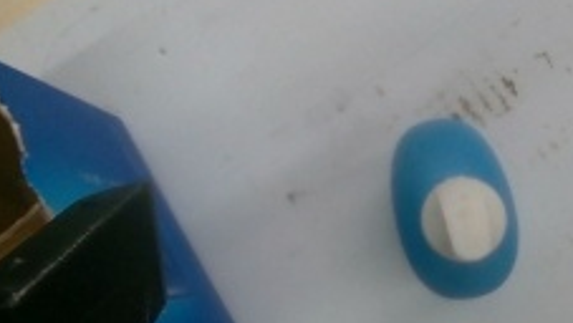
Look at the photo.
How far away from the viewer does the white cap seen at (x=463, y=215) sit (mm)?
Looks like 206 mm.
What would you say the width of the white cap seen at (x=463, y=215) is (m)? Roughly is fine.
Maybe 0.03 m.
